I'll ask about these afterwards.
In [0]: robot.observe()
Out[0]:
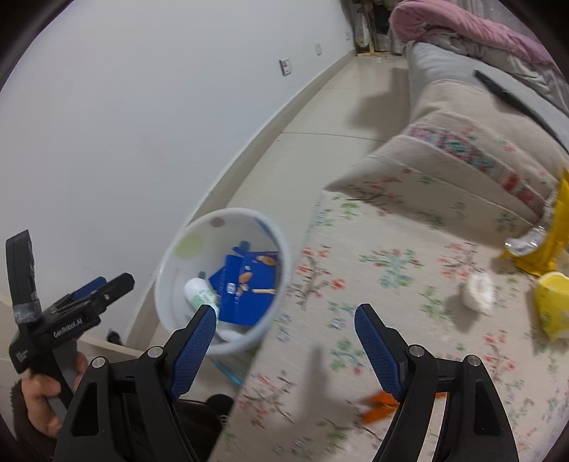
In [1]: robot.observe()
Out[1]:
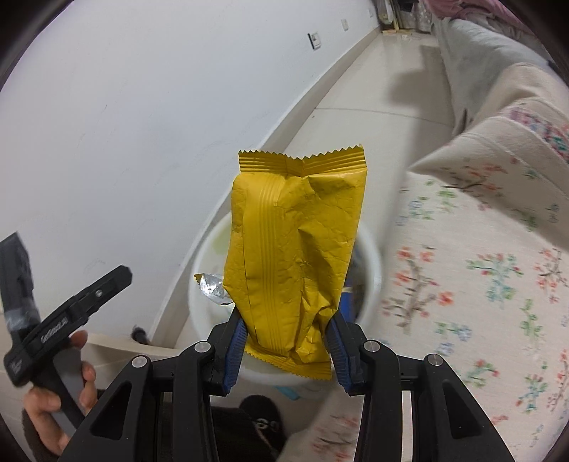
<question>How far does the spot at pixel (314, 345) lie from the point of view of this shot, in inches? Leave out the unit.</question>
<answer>4.1</answer>
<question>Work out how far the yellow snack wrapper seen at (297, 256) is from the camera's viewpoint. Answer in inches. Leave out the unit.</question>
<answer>3.5</answer>
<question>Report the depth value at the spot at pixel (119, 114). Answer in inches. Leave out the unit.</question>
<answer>11.3</answer>
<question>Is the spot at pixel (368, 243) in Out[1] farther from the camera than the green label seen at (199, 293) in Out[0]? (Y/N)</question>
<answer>N</answer>
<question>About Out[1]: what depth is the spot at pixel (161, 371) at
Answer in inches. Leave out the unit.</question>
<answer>2.4</answer>
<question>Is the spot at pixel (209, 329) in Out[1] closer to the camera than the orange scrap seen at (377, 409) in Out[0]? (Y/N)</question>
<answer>N</answer>
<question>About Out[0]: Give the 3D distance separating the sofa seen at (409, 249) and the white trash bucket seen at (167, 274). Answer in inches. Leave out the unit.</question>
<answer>11.6</answer>
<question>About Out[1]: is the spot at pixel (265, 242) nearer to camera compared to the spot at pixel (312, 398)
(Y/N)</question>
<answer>Y</answer>
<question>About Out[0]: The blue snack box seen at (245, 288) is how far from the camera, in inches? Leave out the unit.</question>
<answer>10.5</answer>
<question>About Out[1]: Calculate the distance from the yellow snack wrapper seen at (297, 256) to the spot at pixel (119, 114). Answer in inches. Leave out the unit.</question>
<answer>19.1</answer>
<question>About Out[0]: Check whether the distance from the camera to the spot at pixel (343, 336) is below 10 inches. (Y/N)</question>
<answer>Y</answer>
